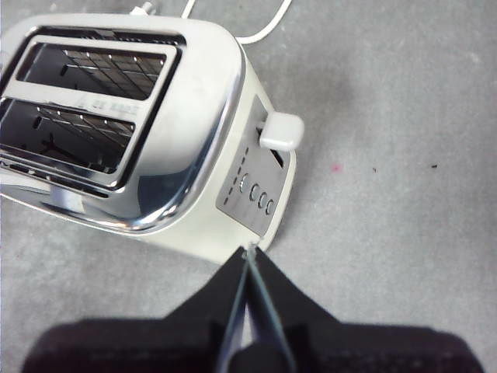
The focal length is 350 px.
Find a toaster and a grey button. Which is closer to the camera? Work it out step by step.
Toaster: pixel (144, 132), depth ≈ 22.0 cm
Grey button: pixel (269, 206), depth ≈ 30.5 cm
Depths: 22.0 < 30.5
Closer: toaster
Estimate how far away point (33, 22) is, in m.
0.296
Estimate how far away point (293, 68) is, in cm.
42.3
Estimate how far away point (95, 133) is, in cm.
28.6
